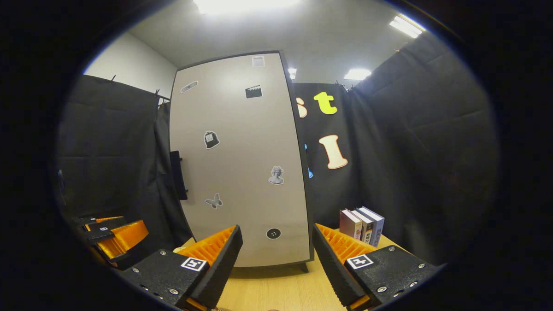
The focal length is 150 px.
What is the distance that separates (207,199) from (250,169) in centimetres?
15.4

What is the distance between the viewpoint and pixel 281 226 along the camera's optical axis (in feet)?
1.195

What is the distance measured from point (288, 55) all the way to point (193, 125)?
2.778 meters

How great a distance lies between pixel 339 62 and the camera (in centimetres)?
223.3

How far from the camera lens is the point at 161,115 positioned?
0.749 m

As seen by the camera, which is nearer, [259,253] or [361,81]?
[259,253]

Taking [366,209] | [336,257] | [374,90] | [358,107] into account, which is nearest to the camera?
[336,257]

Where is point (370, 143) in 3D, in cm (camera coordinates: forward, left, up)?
(96.8, -72.5, 11.2)

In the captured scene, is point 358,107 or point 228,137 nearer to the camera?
point 228,137

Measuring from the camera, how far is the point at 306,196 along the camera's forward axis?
1.221 ft

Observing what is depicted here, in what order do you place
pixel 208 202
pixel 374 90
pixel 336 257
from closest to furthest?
pixel 336 257 < pixel 208 202 < pixel 374 90

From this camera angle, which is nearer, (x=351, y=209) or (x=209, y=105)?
(x=209, y=105)

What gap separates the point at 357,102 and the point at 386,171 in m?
0.734

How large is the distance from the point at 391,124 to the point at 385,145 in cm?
17.6

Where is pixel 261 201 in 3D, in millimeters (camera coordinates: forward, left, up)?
(362, 39, -134)

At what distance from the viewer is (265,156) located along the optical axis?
0.365m

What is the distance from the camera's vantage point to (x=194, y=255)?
0.071m

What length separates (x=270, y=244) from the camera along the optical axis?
36.0 cm

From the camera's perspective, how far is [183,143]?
346 mm

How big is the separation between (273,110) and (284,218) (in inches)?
12.92

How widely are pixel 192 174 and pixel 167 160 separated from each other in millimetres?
579

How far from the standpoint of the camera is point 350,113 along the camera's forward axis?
1.177 metres

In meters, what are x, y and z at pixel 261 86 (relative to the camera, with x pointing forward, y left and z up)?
(0.367, 0.041, 0.217)
